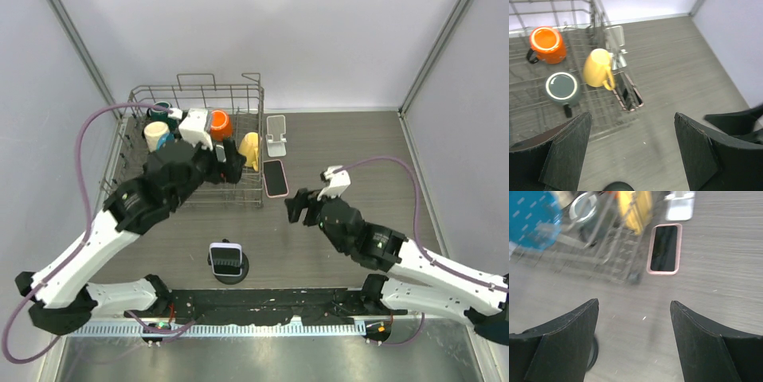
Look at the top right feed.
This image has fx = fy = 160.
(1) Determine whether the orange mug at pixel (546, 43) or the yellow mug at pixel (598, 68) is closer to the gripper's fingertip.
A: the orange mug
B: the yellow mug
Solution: B
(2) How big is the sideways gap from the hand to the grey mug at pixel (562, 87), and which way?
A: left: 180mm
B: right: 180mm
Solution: A
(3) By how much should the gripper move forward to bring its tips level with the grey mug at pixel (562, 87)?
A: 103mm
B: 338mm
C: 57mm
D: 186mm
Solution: D
